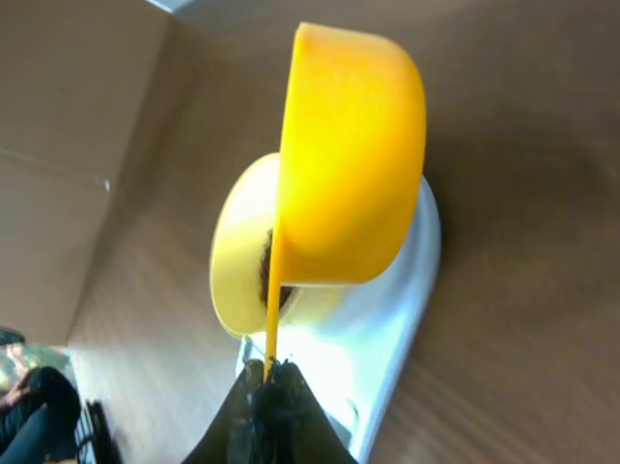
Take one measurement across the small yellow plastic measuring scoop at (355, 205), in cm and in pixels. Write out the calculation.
Physical span ≈ 3.1 cm
Opposite edges: (278, 199), (413, 211)
Span in the image = √((413 − 278)² + (211 − 199)²) = 136 px
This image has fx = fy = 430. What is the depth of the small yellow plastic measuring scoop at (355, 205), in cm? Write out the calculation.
Distance from the camera = focal length × physical span ÷ span in the image = 430 × 3.1 ÷ 136 = 9.8 cm
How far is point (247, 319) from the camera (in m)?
0.288
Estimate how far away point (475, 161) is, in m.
0.260
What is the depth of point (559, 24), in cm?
23.7
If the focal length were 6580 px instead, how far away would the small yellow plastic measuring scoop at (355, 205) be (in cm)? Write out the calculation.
Distance from the camera = focal length × physical span ÷ span in the image = 6580 × 3.1 ÷ 136 = 150.0 cm
